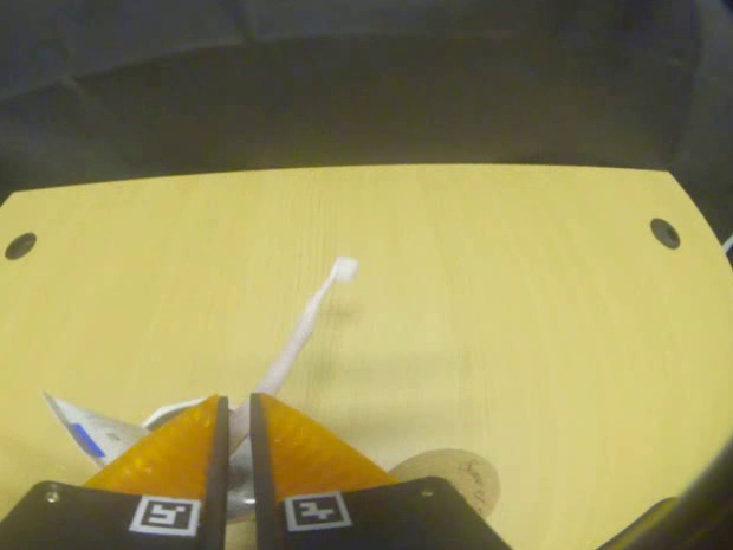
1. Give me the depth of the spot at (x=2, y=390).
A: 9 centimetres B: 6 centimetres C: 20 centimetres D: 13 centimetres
C
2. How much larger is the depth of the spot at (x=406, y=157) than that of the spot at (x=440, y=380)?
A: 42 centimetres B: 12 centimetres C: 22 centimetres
C
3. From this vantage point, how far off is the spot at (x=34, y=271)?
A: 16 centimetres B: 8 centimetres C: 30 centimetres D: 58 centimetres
C
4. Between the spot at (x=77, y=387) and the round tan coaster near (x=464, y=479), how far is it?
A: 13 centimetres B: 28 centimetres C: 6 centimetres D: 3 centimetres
B
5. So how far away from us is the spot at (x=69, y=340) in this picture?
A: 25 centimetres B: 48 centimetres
A
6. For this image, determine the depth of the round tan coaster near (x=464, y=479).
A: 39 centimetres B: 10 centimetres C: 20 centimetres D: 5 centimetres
C
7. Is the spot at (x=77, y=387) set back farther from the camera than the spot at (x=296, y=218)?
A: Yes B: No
B
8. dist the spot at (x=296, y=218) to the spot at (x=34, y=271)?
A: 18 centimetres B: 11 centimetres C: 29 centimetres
C
